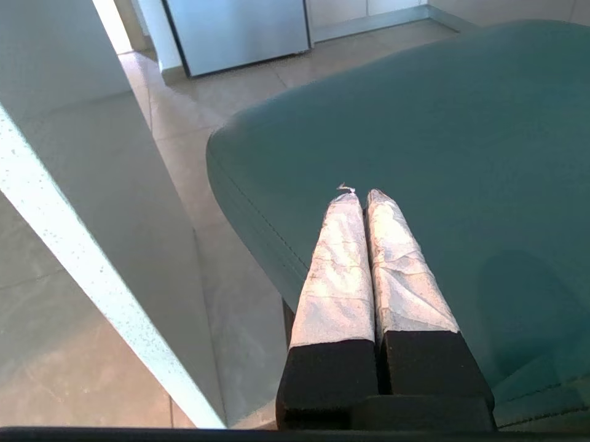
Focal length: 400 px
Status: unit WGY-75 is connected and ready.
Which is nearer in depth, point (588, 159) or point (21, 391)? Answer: point (588, 159)
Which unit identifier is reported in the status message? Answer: WGY-75
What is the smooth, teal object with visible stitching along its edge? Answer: It appears to be a padded, upholstered part of a piece of furniture, such as a chair.
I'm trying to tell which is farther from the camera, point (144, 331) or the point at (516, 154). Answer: point (144, 331)
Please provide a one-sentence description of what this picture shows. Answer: The picture shows a gripper with two wrapped fingers in front of a teal padded surface with stitched seams, with a tiled floor and a pale-edged panel visible nearby.
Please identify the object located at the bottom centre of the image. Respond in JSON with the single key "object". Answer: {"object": "gripper"}
